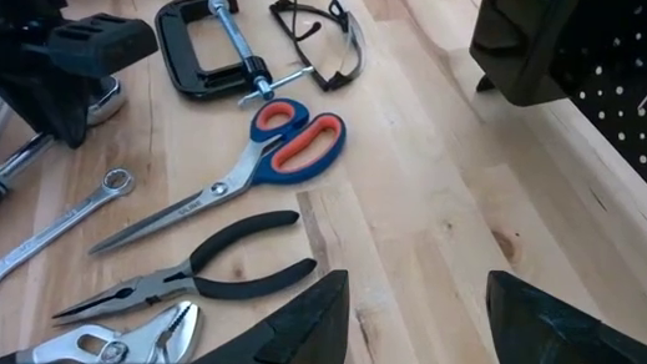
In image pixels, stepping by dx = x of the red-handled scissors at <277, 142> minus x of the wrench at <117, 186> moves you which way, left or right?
right
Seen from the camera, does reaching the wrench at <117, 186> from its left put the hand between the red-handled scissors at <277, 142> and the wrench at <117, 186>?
no
